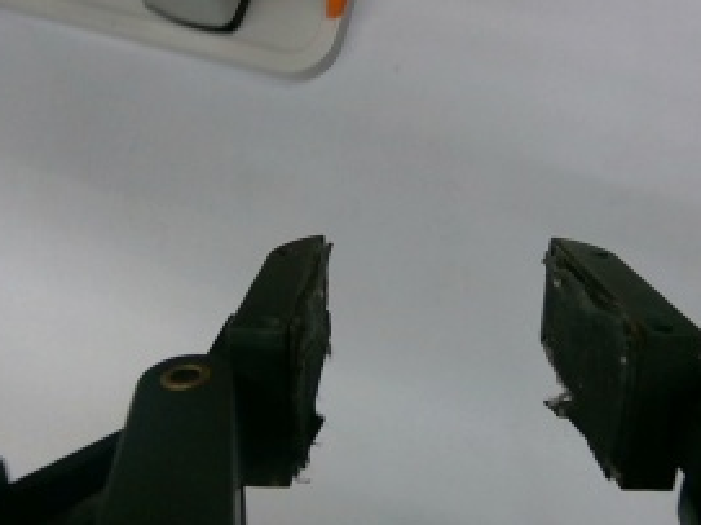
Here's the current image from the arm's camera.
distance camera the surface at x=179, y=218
about 0.280 metres
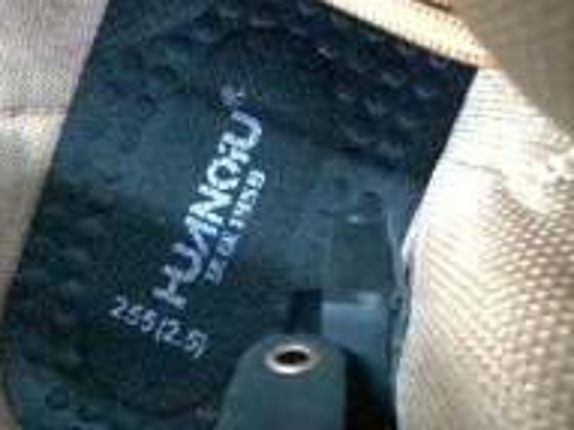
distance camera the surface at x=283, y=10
about 0.171 metres
